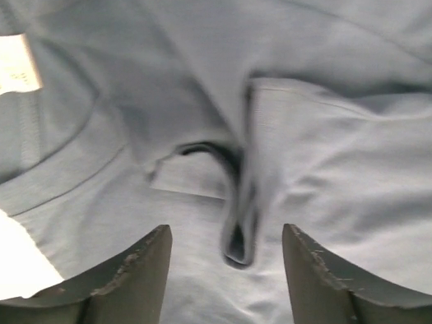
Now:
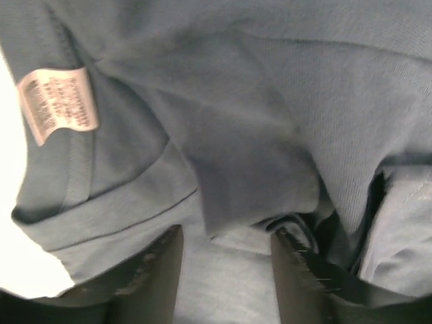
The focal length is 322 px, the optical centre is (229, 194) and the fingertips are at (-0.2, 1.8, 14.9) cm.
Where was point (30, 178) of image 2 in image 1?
out of view
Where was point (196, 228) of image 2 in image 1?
[136, 177]
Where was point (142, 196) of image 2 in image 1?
[86, 152]
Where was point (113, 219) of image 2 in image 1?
[65, 178]
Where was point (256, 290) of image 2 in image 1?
[199, 236]
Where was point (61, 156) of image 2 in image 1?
[12, 120]
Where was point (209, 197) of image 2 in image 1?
[137, 140]
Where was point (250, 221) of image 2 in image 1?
[170, 151]
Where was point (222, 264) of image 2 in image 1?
[166, 212]
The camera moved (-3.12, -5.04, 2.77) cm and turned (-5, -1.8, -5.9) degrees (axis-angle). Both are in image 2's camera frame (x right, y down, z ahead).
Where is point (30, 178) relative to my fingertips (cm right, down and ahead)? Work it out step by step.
In image 1: out of view, so can't triangulate
Estimated depth ≈ 15.7 cm
Right of the camera = (x − centre x) × depth ÷ focal length = (30 − 229) × 15.7 ÷ 322 = -9.7 cm
Down from the camera = (y − centre y) × depth ÷ focal length = (178 − 194) × 15.7 ÷ 322 = -0.8 cm
Offset = (right, down, depth) − fingertips = (-9.7, -0.8, 15.7) − (-0.2, 1.8, 14.9) = (-9.5, -2.6, 0.8) cm
Between the fingers? no
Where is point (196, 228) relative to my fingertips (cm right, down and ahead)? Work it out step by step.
In image 1: (136, 177)
Lens distortion: small
Without the rotation = (136, 177) rotated by (5, 1.8, 5.9) degrees = (150, 140)
Disparity in y = 140 − 228 = -88 px
Pixels from centre = 140 − 194 = -54 px
Depth = (focal length × move down − pixels from centre × move ahead) ÷ disparity = (322 × (-5.04) − (-54) × 2.77) ÷ (-88) = (-1622.88 − (-149.58)) ÷ (-88) = -1473.3 ÷ (-88) = 16.7 cm
Right of the camera = (x − centre x) × depth ÷ focal length = (196 − 229) × 16.7 ÷ 322 = -1.7 cm
Down from the camera = (y − centre y) × depth ÷ focal length = (228 − 194) × 16.7 ÷ 322 = 1.8 cm
Offset = (right, down, depth) − fingertips = (-1.7, 1.8, 16.7) − (-0.2, 1.8, 14.9) = (-1.5, 0.0, 1.8) cm
Between the fingers? maybe
